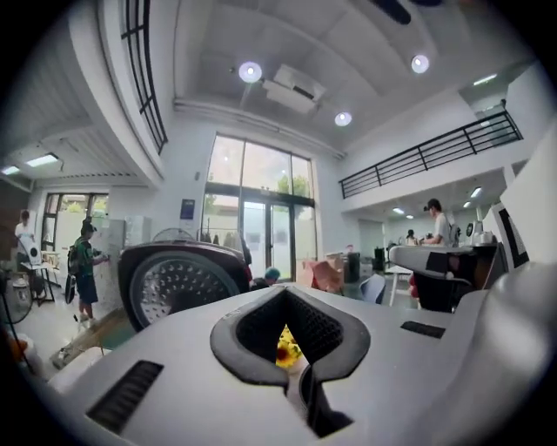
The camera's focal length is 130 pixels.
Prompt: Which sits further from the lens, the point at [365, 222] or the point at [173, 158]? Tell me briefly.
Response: The point at [365, 222] is further away.

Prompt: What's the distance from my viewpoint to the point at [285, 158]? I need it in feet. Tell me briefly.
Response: Its depth is about 14.9 ft.

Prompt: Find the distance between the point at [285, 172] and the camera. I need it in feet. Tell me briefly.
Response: Close to 14.5 ft.

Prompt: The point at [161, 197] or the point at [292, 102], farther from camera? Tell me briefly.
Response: The point at [292, 102].

